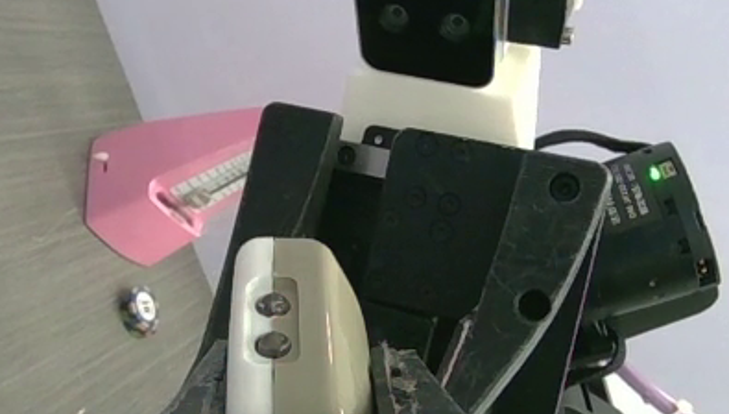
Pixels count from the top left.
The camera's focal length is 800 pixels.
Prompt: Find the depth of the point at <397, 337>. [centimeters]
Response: 21.9 cm

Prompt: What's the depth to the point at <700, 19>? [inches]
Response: 30.2 in

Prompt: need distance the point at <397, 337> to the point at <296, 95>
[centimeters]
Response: 66.1 cm

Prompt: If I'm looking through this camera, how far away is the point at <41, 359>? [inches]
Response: 22.9 in

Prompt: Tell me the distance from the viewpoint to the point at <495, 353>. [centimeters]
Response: 18.5 cm

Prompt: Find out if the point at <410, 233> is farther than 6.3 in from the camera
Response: yes

